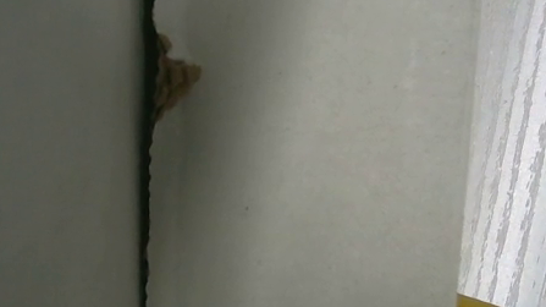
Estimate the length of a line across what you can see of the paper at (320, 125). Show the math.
True size ≈ 3.8 cm
Endpoints: (165, 121), (468, 129)
Apparent size = sqrt((468 - 165)^2 + (129 - 121)^2) = 303 px
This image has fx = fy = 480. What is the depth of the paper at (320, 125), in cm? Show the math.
Depth = focal length * true size / apparent size = 480 * 3.8 / 303 = 6.0 cm
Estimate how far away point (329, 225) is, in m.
0.060
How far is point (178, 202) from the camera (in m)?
0.061
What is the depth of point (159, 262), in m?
0.062
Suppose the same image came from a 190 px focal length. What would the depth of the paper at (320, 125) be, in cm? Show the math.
Depth = focal length * true size / apparent size = 190 * 3.8 / 303 = 2.4 cm
